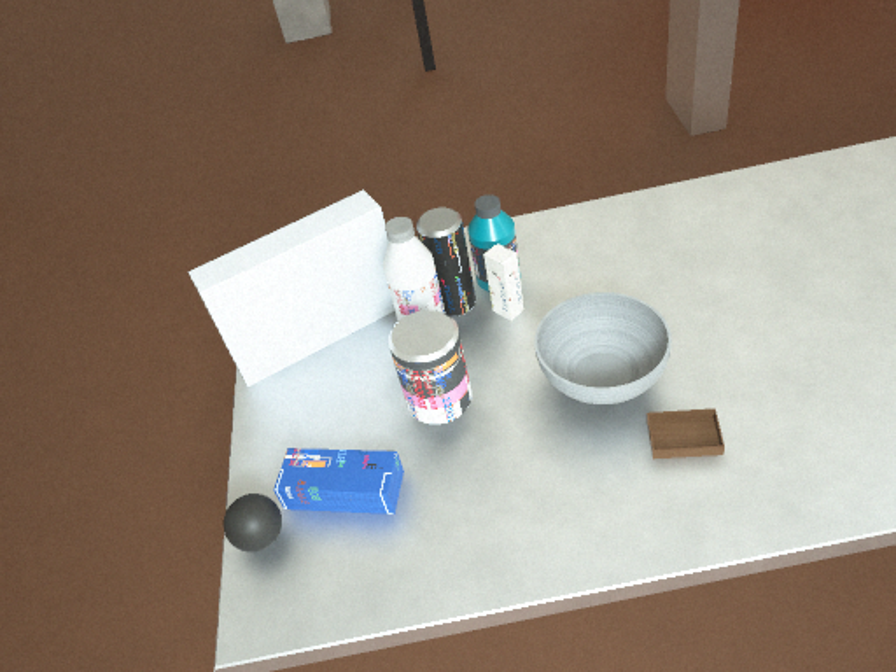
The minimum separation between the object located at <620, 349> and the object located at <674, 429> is 0.8 inches.
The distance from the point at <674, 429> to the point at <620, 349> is 4.7 inches.
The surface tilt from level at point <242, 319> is 90 deg.
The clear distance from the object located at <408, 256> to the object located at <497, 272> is 2.3 inches.
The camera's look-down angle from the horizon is 45 deg.
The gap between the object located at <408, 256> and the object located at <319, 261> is 1.4 inches.
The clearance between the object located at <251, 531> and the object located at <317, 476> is 0.3 inches.
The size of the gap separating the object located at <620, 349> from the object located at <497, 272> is 2.7 inches.
